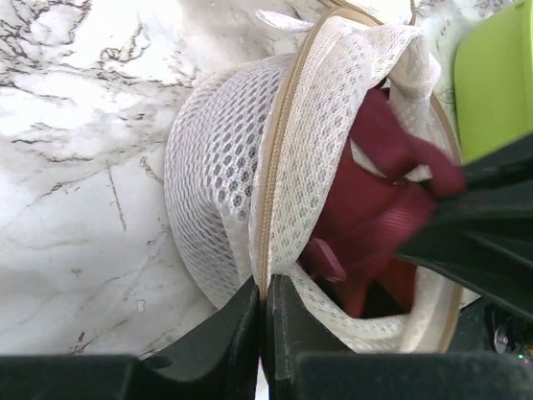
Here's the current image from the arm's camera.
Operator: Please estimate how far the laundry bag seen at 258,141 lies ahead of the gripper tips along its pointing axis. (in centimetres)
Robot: 2.1 centimeters
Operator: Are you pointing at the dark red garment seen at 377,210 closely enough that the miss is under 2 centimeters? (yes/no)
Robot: no
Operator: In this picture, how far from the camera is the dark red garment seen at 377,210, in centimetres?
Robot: 13.0 centimeters
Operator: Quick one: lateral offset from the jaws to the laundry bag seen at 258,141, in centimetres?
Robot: left by 0.1 centimeters
